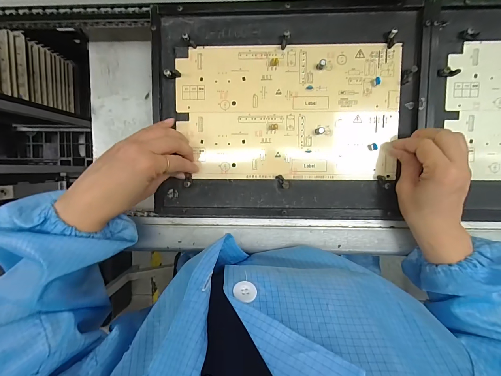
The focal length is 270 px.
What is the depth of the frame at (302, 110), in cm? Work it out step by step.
Edge pixels: (153, 110), (416, 110)
True size ~ 34.2 cm
Apparent size = 416 - 153 = 263 px
Distance = focal length * true size / apparent size = 270 * 34.2 / 263 = 35.1 cm
